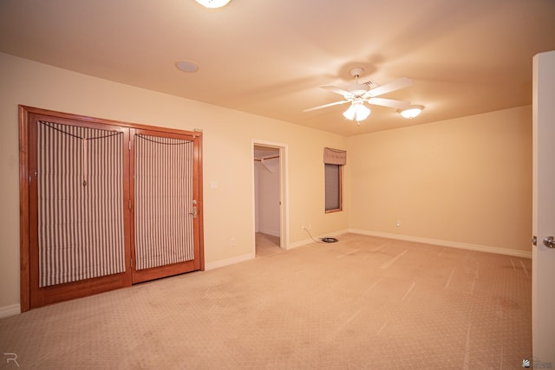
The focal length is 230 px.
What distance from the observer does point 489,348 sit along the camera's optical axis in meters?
1.75

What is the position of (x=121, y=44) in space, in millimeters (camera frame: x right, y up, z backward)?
(-1391, 1255, -2020)

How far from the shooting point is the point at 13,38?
76.2 inches

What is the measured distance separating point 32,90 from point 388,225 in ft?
20.9

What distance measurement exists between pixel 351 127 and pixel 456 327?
4.04m

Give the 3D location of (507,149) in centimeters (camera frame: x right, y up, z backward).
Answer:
(406, 63, -399)

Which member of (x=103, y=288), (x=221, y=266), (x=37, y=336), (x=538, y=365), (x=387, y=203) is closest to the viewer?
(x=538, y=365)

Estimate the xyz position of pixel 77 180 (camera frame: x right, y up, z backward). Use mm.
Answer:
(-2256, 49, -2551)

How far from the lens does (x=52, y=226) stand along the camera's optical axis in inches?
94.7

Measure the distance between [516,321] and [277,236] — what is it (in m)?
4.47

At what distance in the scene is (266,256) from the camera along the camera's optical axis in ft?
13.7

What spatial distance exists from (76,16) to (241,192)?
2783 millimetres

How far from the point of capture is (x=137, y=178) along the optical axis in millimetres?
2939

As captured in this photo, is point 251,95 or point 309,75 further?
point 251,95

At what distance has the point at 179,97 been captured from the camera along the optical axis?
3266mm

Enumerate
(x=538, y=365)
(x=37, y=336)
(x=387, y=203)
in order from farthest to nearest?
(x=387, y=203)
(x=37, y=336)
(x=538, y=365)

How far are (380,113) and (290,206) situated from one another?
95.8 inches

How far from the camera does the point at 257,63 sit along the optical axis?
2348 millimetres

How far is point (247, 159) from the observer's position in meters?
3.97

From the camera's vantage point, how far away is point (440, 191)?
15.4 ft

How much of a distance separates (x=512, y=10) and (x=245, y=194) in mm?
3555

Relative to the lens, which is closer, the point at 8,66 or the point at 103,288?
the point at 8,66

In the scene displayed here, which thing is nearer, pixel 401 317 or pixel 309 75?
pixel 401 317
